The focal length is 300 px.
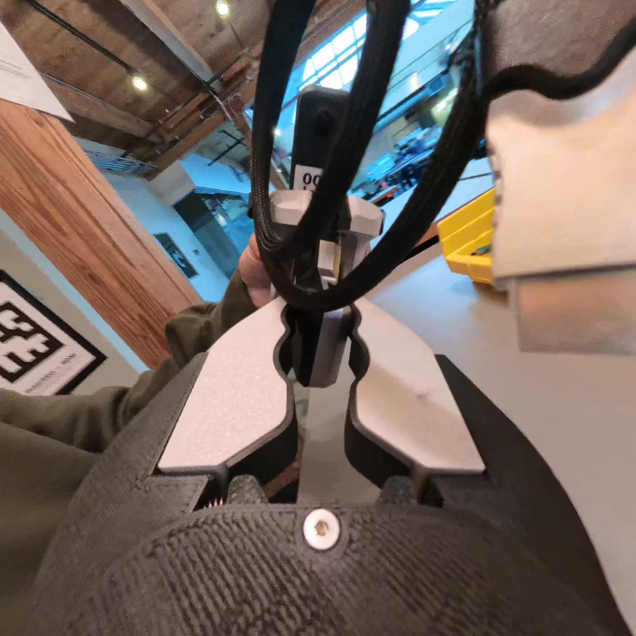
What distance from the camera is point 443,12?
490.1cm

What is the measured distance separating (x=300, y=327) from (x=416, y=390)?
0.182 feet

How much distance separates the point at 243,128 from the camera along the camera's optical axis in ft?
15.823

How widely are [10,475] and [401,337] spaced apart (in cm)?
34.0

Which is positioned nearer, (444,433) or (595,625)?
(595,625)

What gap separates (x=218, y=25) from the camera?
3761mm

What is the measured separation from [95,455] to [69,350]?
2.058 feet

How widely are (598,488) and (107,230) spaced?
94.0 centimetres

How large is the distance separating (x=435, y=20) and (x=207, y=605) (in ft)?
23.797

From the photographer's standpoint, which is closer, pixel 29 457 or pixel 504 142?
pixel 504 142

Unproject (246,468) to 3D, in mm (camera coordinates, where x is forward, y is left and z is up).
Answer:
(66, 16, -33)

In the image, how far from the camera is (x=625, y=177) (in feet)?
0.133

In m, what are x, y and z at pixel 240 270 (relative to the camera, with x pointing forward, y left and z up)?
(0.265, 0.067, 0.042)

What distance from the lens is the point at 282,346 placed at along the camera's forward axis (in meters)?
0.099

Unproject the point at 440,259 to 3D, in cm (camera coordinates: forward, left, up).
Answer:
(62.5, -25.7, 12.2)

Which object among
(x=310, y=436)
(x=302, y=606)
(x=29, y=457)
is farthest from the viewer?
(x=310, y=436)

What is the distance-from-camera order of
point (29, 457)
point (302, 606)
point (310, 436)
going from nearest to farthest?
point (302, 606), point (29, 457), point (310, 436)

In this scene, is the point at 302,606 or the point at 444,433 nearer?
the point at 302,606

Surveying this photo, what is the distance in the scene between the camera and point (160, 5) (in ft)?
10.175

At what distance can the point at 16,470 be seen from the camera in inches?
10.07

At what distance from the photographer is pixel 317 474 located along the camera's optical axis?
30.2cm

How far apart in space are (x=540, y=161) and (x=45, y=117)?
109.7cm

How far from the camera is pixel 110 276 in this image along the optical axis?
0.759m
